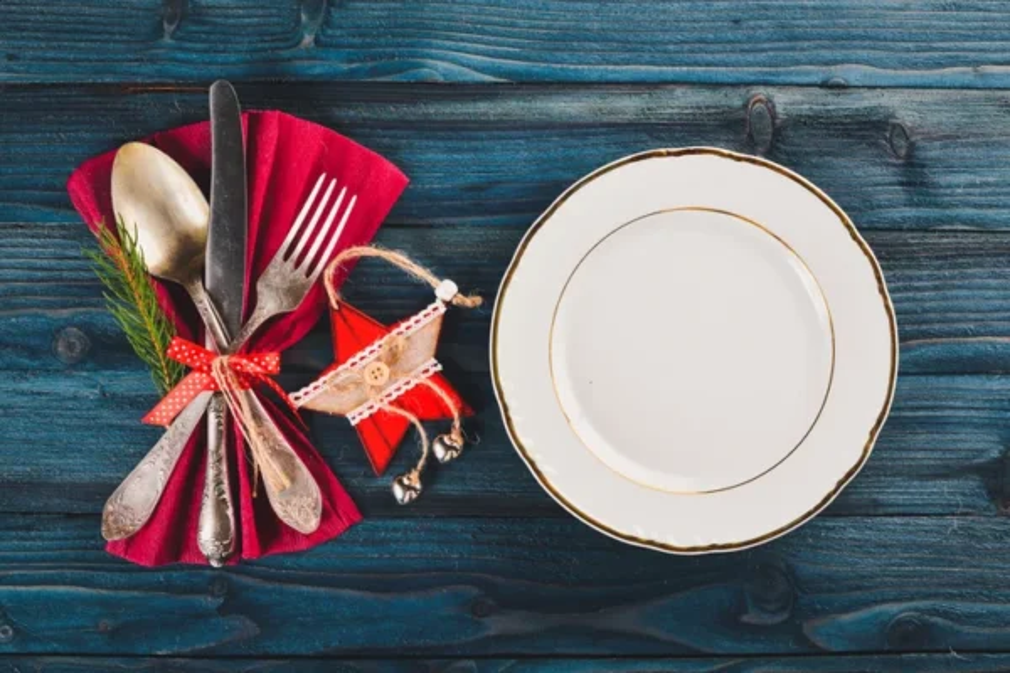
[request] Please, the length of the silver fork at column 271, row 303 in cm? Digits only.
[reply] 20.7
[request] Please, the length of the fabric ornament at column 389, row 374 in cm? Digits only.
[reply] 12.9
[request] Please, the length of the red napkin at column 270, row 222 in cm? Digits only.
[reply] 22.8
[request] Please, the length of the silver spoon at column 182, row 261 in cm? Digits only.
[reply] 20.3
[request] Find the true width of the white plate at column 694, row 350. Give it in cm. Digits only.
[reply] 20.0
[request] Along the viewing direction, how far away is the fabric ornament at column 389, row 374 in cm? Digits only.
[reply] 67.4
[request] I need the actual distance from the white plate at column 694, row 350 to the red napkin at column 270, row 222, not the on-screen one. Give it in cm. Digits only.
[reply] 22.2
